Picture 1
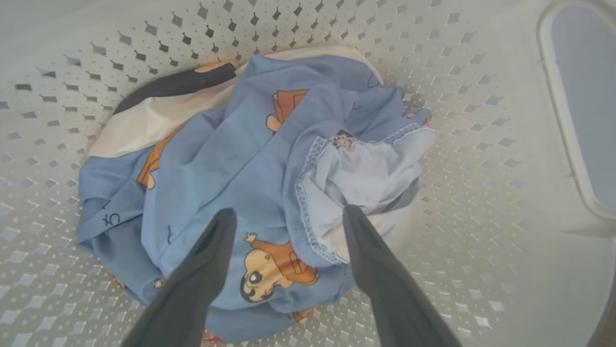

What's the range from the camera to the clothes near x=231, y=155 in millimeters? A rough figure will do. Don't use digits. one hundred thirty-three millimetres
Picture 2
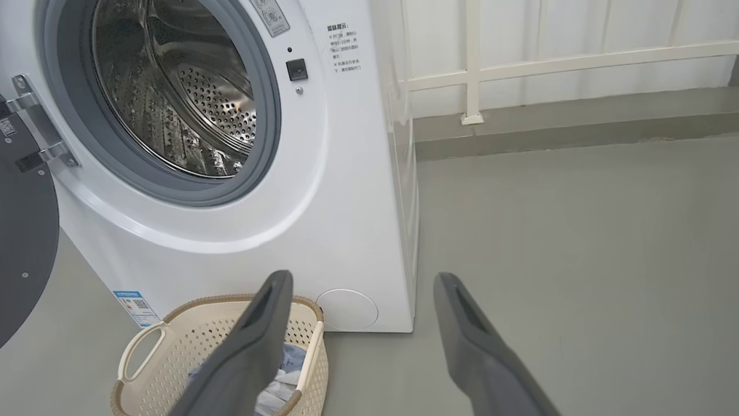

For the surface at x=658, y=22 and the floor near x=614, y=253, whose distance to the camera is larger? the surface at x=658, y=22
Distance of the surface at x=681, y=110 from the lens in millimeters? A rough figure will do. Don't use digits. one thousand sixty-six millimetres
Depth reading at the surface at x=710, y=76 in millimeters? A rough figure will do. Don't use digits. one thousand one hundred thirty-five millimetres
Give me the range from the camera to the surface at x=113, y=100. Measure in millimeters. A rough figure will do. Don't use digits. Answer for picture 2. five hundred nineteen millimetres
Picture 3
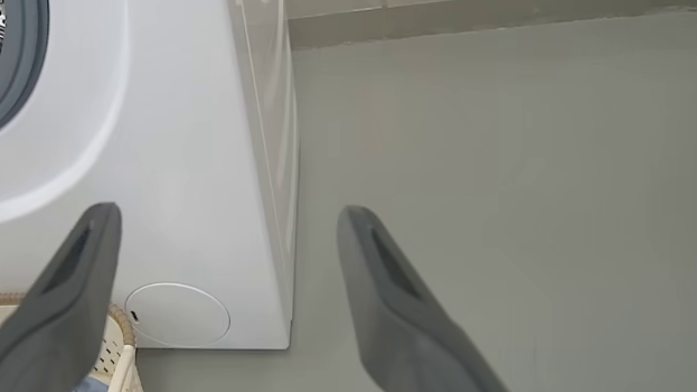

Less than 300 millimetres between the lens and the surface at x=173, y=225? no
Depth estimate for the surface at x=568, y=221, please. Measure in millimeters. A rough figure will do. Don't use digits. seven hundred thirty-four millimetres
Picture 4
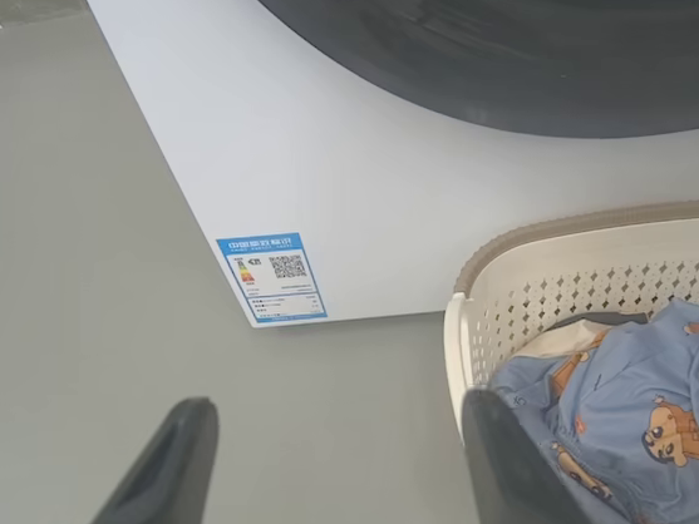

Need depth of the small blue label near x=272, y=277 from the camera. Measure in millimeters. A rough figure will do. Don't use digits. five hundred eight millimetres
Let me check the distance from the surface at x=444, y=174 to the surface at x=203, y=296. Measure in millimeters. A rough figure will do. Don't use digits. three hundred seven millimetres
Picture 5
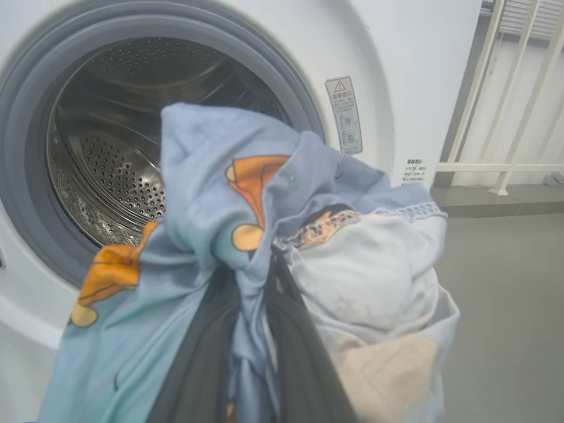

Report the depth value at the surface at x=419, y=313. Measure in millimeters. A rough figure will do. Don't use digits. ninety-three millimetres
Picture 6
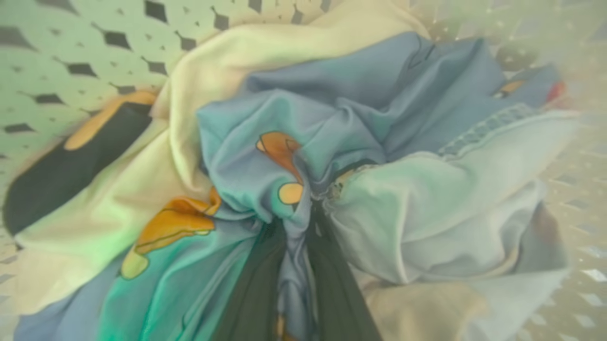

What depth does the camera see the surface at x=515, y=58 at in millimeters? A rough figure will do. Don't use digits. one hundred twenty-five millimetres
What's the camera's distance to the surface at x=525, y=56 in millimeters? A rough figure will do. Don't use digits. one hundred twenty-two millimetres
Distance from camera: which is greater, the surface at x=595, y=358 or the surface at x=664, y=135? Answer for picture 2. the surface at x=664, y=135
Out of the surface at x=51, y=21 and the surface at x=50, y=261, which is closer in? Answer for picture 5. the surface at x=51, y=21
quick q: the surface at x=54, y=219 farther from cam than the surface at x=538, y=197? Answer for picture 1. yes
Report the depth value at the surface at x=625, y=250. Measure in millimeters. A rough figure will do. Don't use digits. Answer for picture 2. seven hundred nineteen millimetres
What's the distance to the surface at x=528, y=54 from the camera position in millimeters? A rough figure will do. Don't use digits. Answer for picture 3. one thousand sixty millimetres
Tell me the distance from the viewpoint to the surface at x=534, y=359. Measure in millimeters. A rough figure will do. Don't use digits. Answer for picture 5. six hundred ninety-one millimetres
